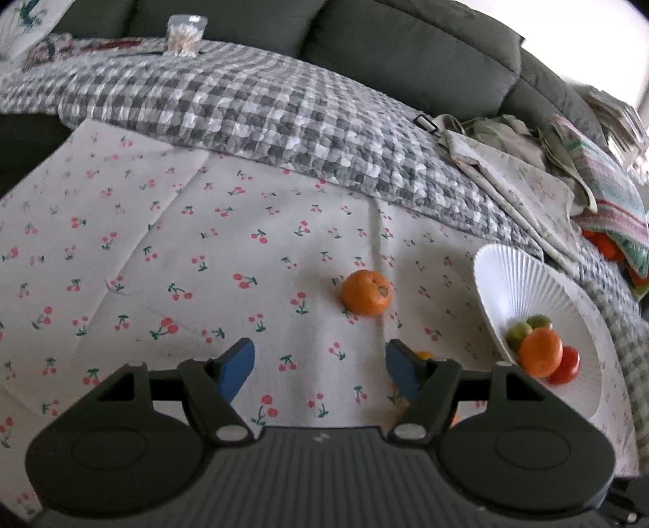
viewer distance to the cherry-print cloth - 0.196 m
the orange at pixel x=366, y=294 z-depth - 0.209 m
width (the orange at pixel x=366, y=294) - 0.037 m
